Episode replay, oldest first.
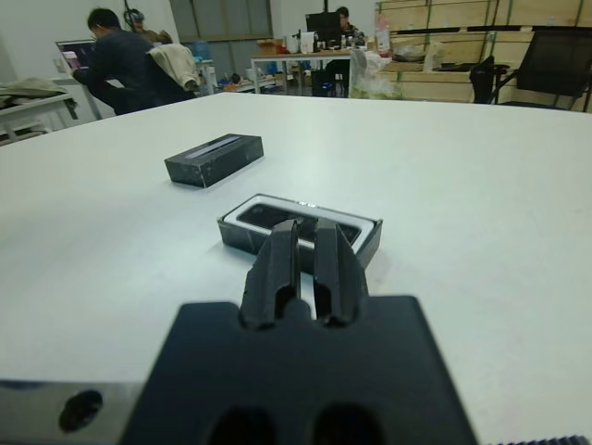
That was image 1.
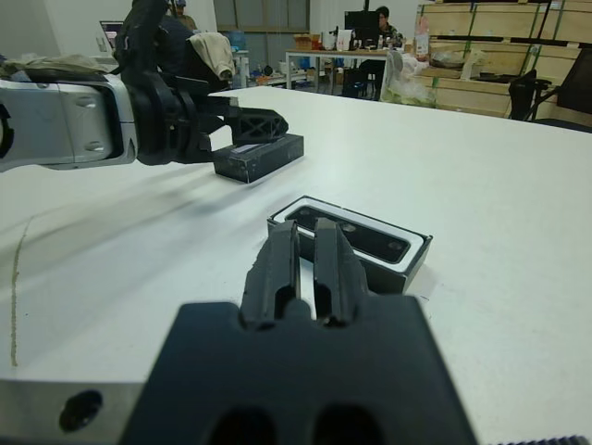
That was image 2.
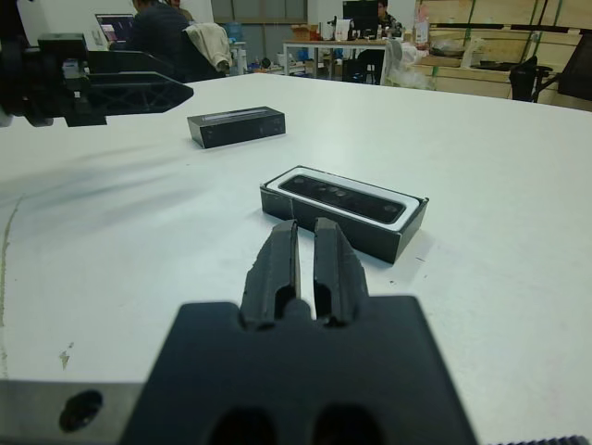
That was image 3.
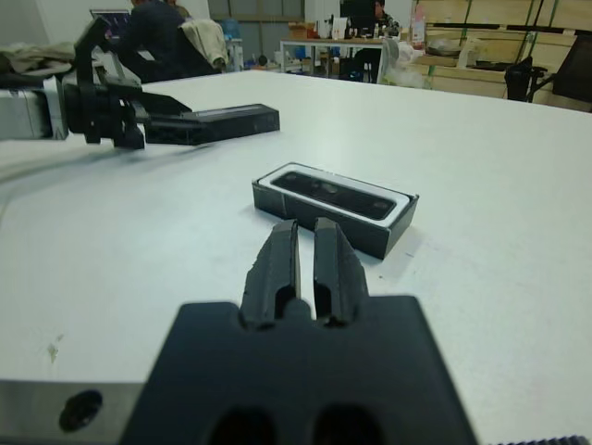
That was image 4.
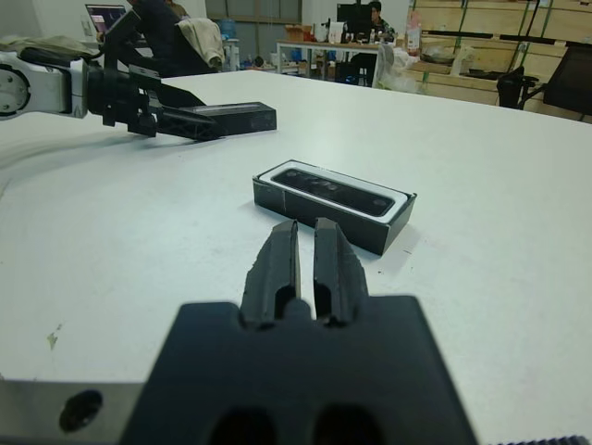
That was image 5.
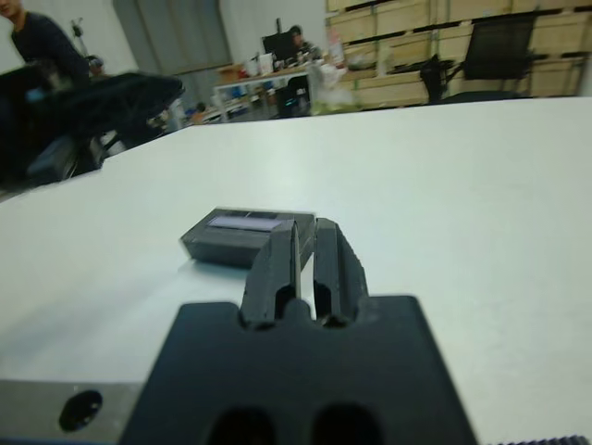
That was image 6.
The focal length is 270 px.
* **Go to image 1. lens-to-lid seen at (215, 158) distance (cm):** 29.9
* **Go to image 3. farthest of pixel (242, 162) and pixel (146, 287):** pixel (242, 162)
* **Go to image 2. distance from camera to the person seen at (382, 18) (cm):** 325.3
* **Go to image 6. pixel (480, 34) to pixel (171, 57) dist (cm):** 391.5
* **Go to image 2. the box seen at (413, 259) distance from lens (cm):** 16.6
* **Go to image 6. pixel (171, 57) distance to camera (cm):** 389.2
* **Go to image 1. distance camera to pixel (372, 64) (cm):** 232.8
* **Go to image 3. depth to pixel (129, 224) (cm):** 19.8
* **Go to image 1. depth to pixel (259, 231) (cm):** 18.0
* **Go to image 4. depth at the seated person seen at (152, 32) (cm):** 168.9
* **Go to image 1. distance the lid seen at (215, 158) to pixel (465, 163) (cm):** 27.8
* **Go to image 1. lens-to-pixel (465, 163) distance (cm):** 30.6
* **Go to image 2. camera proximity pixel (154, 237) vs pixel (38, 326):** pixel (38, 326)
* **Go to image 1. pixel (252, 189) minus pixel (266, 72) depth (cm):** -407.8
